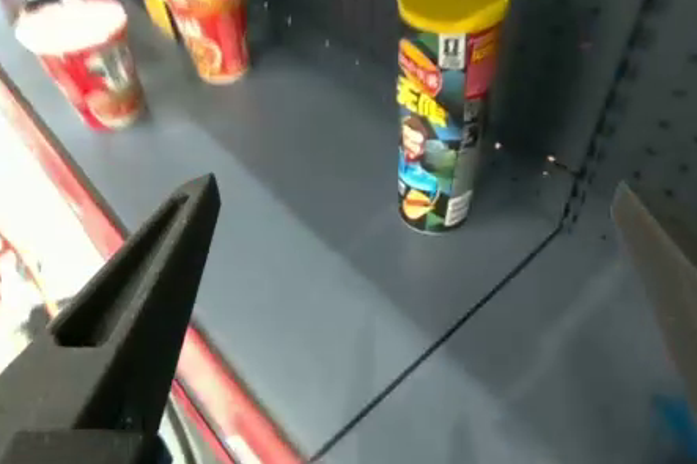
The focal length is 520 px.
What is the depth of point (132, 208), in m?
0.48
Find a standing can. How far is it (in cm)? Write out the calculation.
Pixel: (439, 99)
Endpoints: (397, 98), (488, 98)
Apparent span = 488 - 397 = 91 px
True span ≈ 6.7 cm
Depth = focal length · true span / apparent span = 520 · 6.7 / 91 = 38.3 cm
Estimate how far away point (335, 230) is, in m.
0.47
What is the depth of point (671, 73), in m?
0.33
